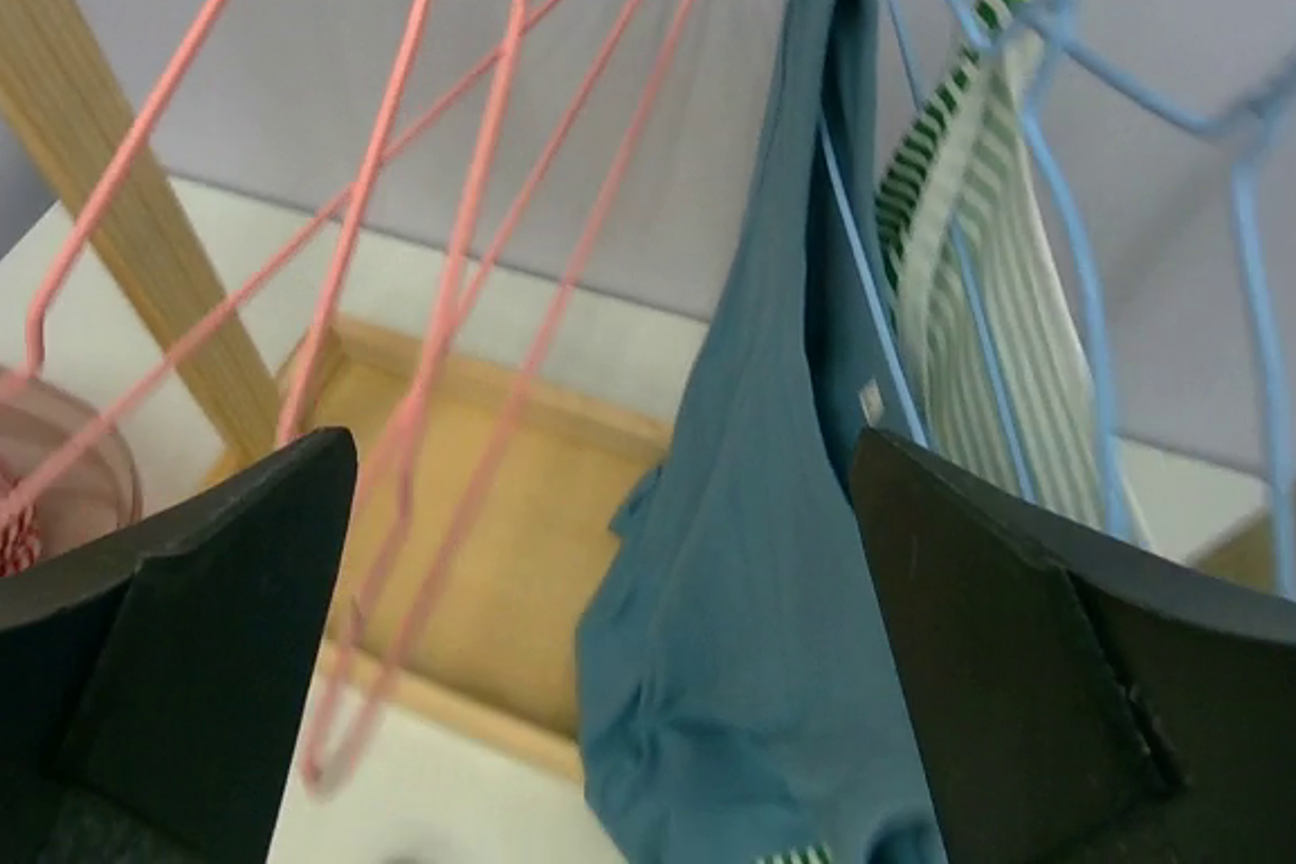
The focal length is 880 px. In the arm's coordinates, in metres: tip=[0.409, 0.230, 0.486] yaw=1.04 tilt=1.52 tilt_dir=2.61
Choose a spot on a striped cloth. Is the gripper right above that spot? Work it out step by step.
Striped cloth: at (957, 169)
Where the gripper would land: (607, 829)
Error right in the picture ≈ 0.127 m
Error up in the picture ≈ 0.164 m
Picture right, in the arm's axes = (cos(yaw), sin(yaw)) = (cos(1.04), sin(1.04)) = (0.506, 0.862)
Picture up, in the arm's axes = (-sin(yaw), cos(yaw)) = (-0.862, 0.506)
Move = error right × picture right + error up × picture up = 0.127 × (0.506, 0.862) + 0.164 × (-0.862, 0.506) = (-0.077, 0.192) m
Goal = tip + move = (0.409, 0.230) + (-0.077, 0.192) = (0.332, 0.422) m
Distance to move = √((-0.077)² + 0.192²) = 0.207 m
Lined up (within 0.02 m)? 0.207 ≥ 0.02, so no
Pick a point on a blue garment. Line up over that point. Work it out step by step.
Blue garment: at (744, 712)
Where the gripper would land: (607, 829)
Error right in the picture ≈ 0.071 m
Error up in the picture ≈ 0.044 m
Picture right, in the arm's axes = (cos(yaw), sin(yaw)) = (cos(1.04), sin(1.04)) = (0.506, 0.862)
Picture up, in the arm's axes = (-sin(yaw), cos(yaw)) = (-0.862, 0.506)
Move = error right × picture right + error up × picture up = 0.071 × (0.506, 0.862) + 0.044 × (-0.862, 0.506) = (-0.002, 0.083) m
Goal = tip + move = (0.409, 0.230) + (-0.002, 0.083) = (0.407, 0.313) m
Distance to move = √((-0.002)² + 0.083²) = 0.083 m
Lined up before moving (within 0.02 m)? 0.083 ≥ 0.02, so no
